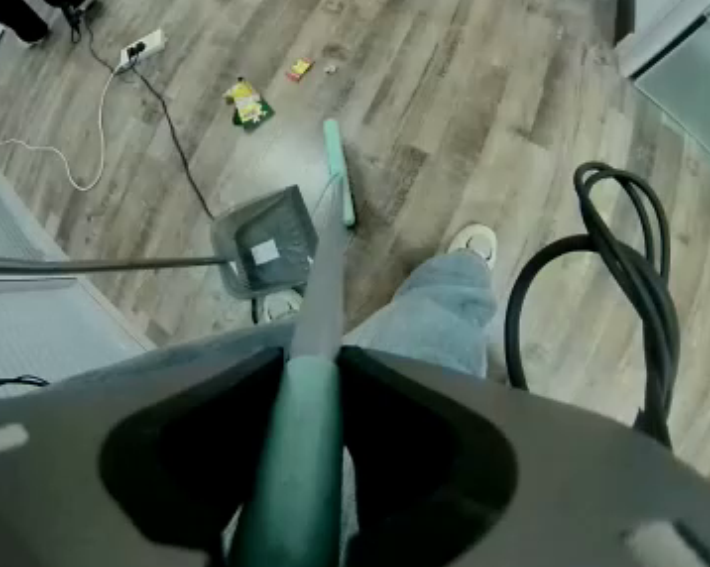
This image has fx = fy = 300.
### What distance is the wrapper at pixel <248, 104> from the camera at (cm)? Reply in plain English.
Along the camera's viewing axis, the wrapper at pixel <248, 104> is 68.6 centimetres out.

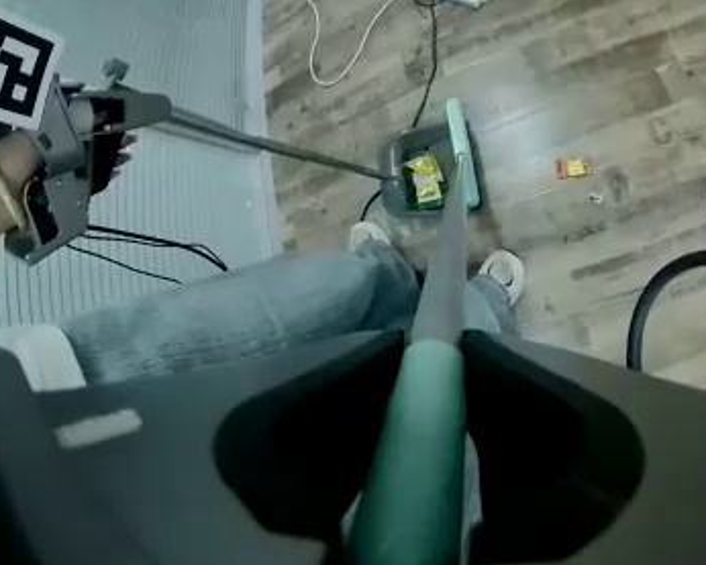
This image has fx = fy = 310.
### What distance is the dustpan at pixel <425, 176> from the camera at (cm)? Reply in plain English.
Along the camera's viewing axis, the dustpan at pixel <425, 176> is 72.7 centimetres out.

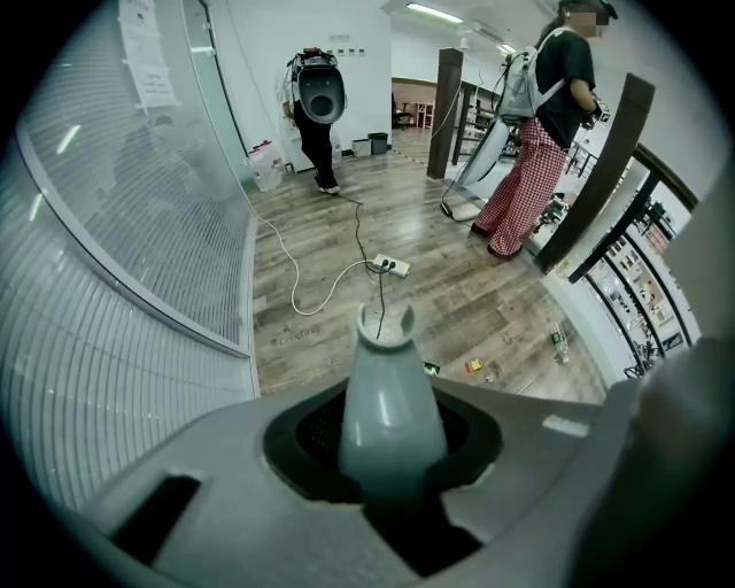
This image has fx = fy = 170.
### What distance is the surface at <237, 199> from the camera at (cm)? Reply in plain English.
Along the camera's viewing axis, the surface at <237, 199> is 106.5 centimetres out.

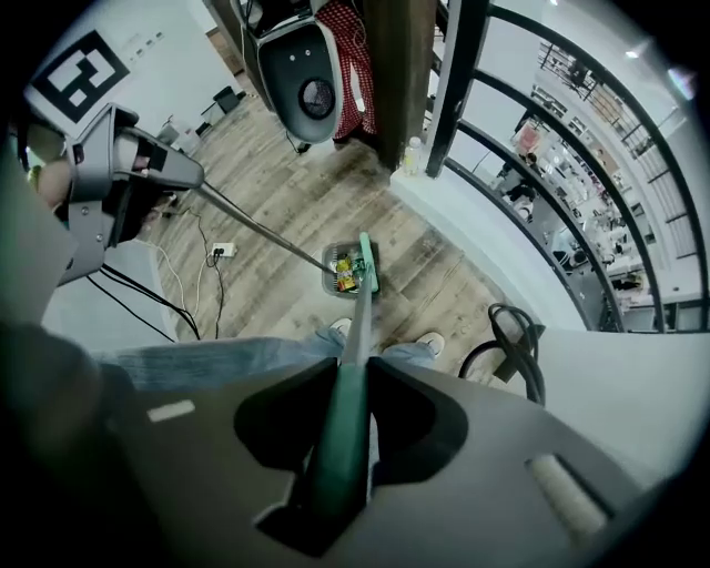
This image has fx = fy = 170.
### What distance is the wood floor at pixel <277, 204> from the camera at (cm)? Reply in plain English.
Along the camera's viewing axis, the wood floor at pixel <277, 204> is 86.8 centimetres out.

